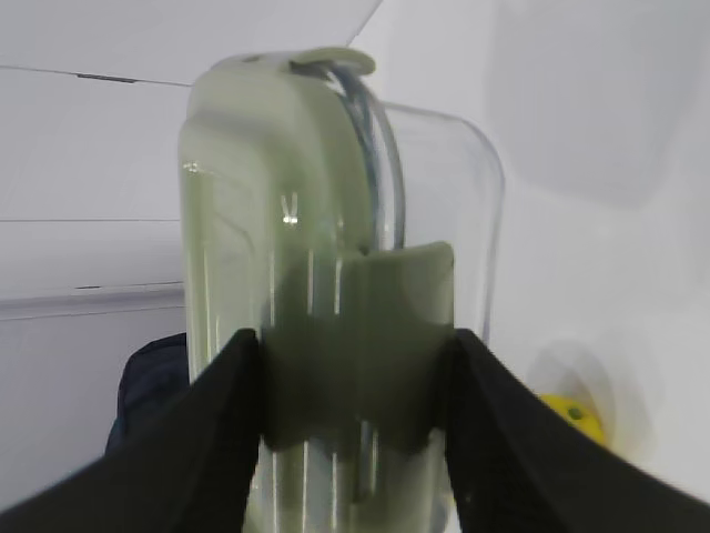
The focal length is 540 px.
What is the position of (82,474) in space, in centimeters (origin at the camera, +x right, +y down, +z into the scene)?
(-3.3, 2.7, 6.6)

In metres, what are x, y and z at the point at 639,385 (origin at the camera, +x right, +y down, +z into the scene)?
(0.121, 0.060, 0.235)

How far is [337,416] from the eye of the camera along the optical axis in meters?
0.099

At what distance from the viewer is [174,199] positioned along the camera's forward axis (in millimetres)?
757

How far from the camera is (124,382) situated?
1.419ft

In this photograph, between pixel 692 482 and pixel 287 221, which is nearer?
pixel 287 221

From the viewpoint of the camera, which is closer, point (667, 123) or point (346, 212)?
point (346, 212)

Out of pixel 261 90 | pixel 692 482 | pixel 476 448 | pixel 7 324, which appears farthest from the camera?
pixel 7 324

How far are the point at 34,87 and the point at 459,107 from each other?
36.5 cm

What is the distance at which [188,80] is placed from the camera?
49.1 cm

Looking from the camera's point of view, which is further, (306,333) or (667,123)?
(667,123)

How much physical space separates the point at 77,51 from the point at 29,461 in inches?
36.48

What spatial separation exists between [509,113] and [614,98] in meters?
0.066

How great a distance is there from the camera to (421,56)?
1.243 feet

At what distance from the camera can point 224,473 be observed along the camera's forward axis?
0.262 ft

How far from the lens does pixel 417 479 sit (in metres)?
0.107

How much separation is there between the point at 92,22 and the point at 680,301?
418mm

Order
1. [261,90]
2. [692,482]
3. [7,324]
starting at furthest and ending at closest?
[7,324], [692,482], [261,90]

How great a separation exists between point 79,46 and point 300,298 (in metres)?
0.421

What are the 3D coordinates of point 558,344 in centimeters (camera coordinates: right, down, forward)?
(10.1, 4.9, 27.4)

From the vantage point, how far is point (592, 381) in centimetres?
25.7

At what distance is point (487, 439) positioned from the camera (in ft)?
0.269
